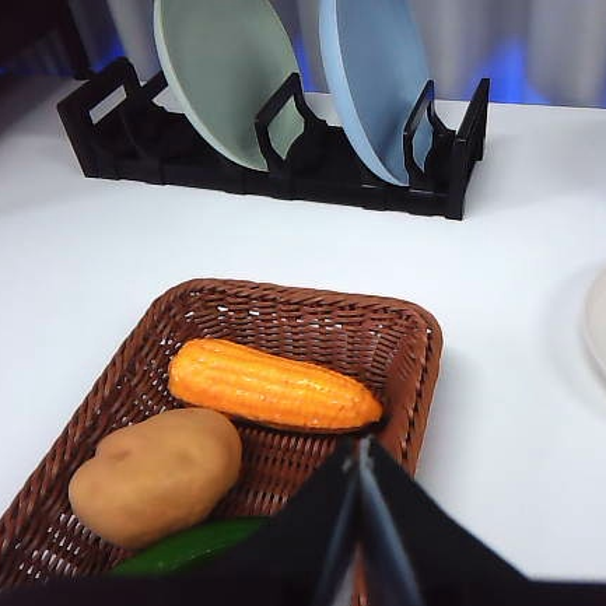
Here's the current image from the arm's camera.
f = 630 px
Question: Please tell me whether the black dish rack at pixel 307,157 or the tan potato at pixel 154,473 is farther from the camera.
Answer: The black dish rack.

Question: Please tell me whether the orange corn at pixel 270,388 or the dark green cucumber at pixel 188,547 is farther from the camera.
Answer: The orange corn.

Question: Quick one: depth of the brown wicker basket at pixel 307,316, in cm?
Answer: 42.0 cm.

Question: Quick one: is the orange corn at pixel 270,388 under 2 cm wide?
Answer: No.

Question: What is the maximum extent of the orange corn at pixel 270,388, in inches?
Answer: 5.3 in.

